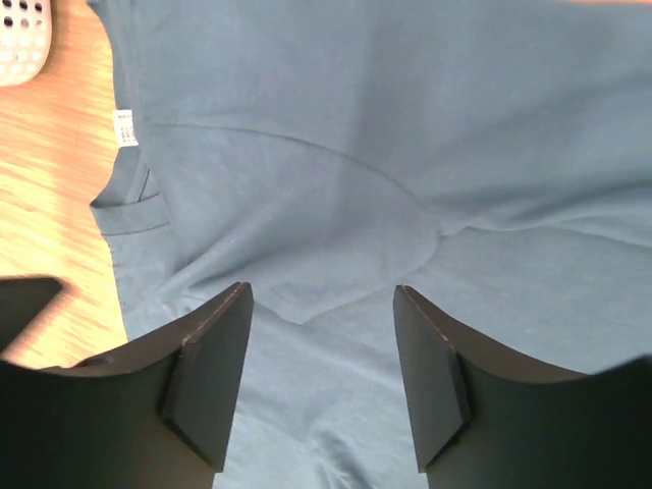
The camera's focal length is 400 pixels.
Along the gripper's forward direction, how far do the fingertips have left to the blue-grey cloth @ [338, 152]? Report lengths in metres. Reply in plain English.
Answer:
Approx. 0.119 m.
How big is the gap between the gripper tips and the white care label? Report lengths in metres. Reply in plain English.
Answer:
About 0.235 m from the white care label.
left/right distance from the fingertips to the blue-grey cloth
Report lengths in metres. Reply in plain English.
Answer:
For the blue-grey cloth: 0.009 m right.
